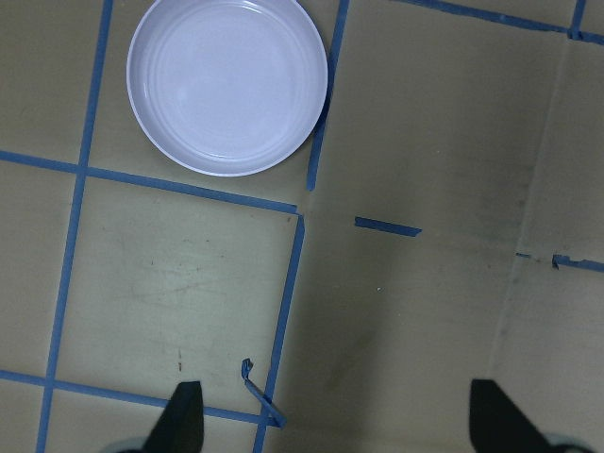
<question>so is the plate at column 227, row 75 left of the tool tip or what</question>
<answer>Yes.</answer>
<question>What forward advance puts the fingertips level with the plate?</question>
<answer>Around 12.3 inches.</answer>
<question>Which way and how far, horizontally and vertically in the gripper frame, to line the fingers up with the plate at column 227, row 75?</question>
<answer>Left by 3.6 inches / up by 7.3 inches.</answer>
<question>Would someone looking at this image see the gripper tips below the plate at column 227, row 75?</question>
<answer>Yes.</answer>
